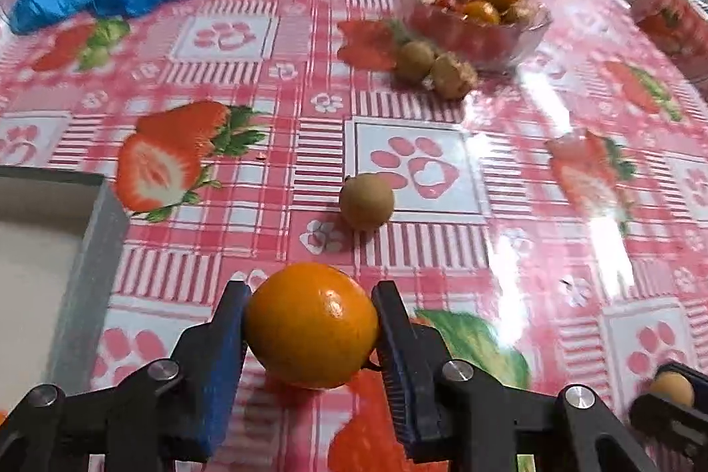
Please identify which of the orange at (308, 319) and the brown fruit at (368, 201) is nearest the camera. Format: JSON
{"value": "orange"}
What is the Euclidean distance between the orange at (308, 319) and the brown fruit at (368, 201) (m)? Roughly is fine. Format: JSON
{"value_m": 0.09}
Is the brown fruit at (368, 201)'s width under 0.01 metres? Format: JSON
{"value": false}
